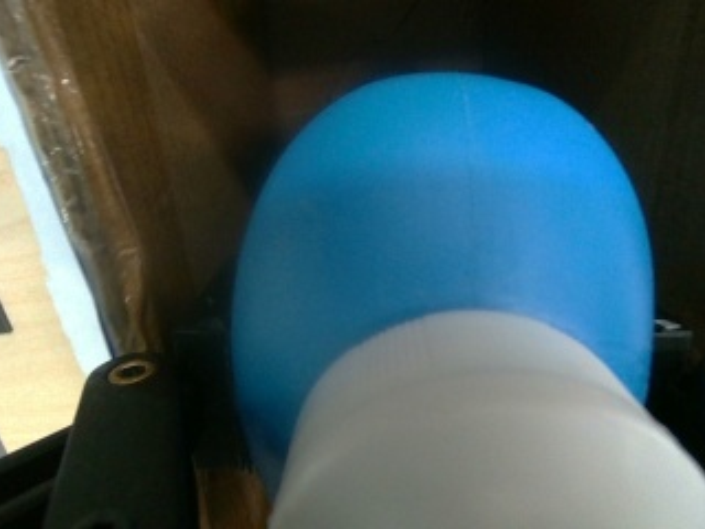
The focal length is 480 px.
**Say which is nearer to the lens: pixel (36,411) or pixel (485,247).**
pixel (485,247)

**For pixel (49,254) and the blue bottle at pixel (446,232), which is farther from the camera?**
pixel (49,254)

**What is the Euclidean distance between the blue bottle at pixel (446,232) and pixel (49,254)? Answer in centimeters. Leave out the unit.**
24.4

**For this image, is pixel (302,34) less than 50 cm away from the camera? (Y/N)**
Y.

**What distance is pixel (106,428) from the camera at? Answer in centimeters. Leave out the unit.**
7.1

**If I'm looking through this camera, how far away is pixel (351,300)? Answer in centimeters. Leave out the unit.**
7.8

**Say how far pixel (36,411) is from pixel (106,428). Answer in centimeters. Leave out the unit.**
28.6

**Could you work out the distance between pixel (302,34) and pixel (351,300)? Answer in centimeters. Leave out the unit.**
15.9

